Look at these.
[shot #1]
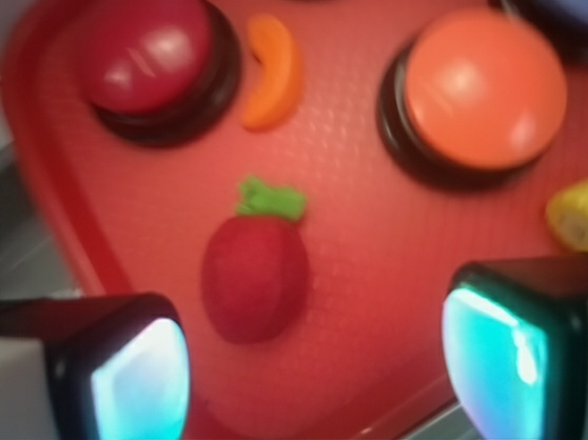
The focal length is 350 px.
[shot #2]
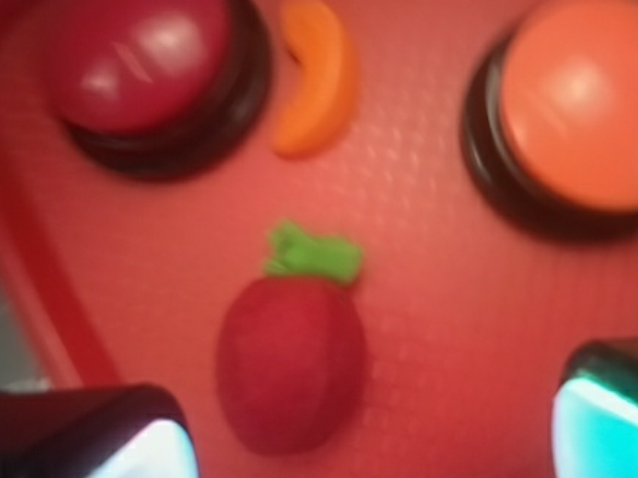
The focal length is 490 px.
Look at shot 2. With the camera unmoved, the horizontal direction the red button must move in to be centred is left.
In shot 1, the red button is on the right.
